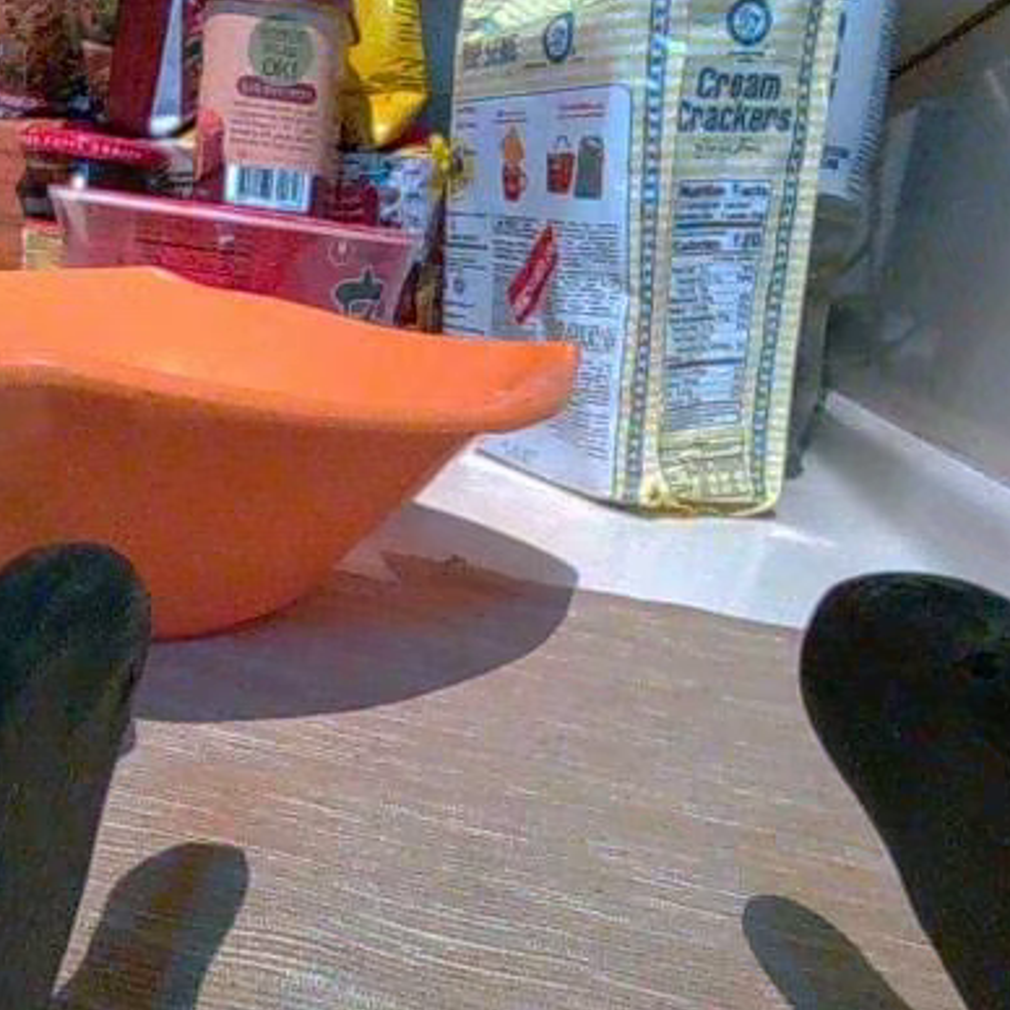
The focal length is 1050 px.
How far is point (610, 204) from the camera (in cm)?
33.5
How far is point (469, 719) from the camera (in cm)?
18.7
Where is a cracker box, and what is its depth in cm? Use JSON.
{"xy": [672, 217], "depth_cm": 33.1}
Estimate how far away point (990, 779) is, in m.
0.07
